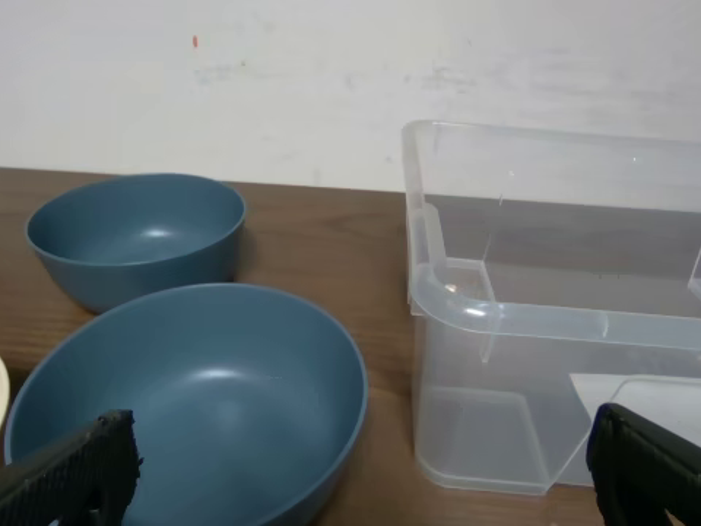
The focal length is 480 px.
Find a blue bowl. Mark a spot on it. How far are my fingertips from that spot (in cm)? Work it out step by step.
Where the fingertips would meet: at (349, 432), depth ~ 9.5 cm
Blue bowl: at (135, 235), depth ~ 46.1 cm
Forward = object depth - fingertip depth = 46.1 - 9.5 = 36.6 cm
Right of the fingertips ~ -21.3 cm
Down from the fingertips ~ -6.1 cm
Total distance = sqrt(forward**2 + right**2 + down**2) = sqrt(36.6**2 + (-21.3)**2 + (-6.1)**2) = 42.8 cm
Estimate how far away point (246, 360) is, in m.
0.321
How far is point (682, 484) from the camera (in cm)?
7.1
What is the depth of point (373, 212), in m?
0.563
